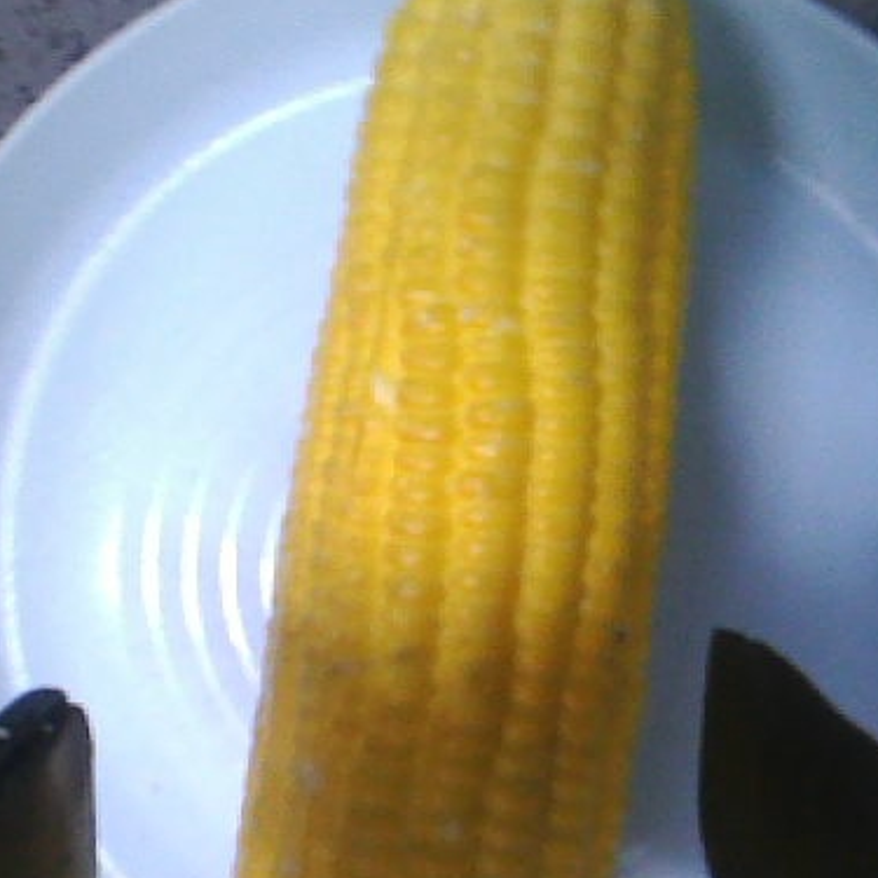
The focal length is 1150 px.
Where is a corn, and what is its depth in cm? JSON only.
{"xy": [469, 558], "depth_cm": 13.1}
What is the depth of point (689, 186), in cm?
13.8
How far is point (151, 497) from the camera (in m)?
0.190
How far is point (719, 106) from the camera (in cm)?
16.0
